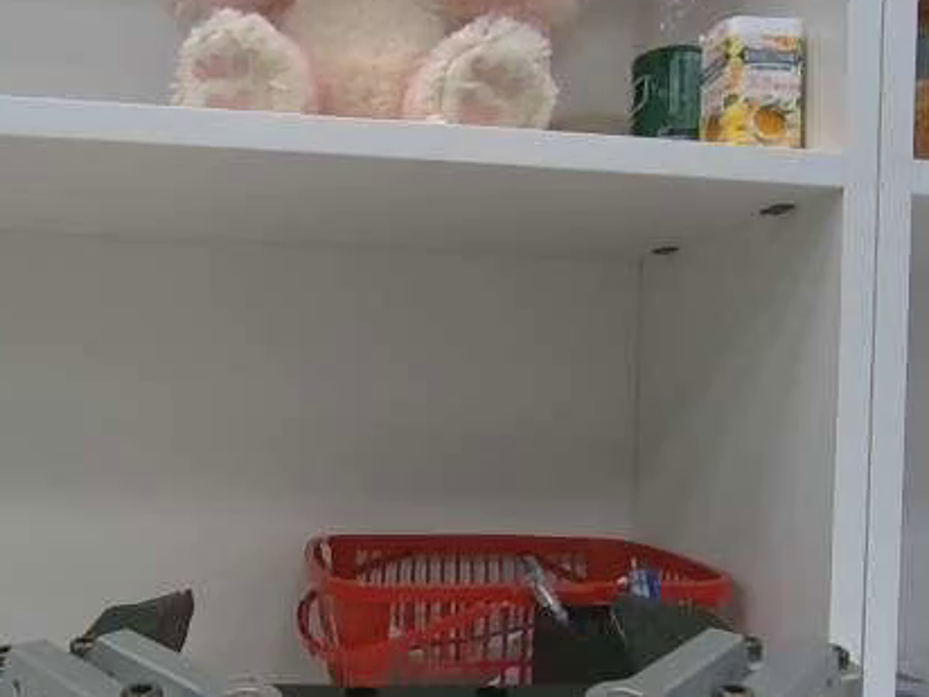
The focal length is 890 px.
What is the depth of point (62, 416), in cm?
62.5
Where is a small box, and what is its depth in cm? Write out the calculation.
Pixel: (756, 59)
Edges: (702, 82), (803, 82)
Apparent size = 803 - 702 = 101 px
True size ≈ 5.1 cm
Distance = focal length × true size / apparent size = 890 × 5.1 / 101 = 44.9 cm
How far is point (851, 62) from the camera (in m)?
0.44
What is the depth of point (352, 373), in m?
0.65
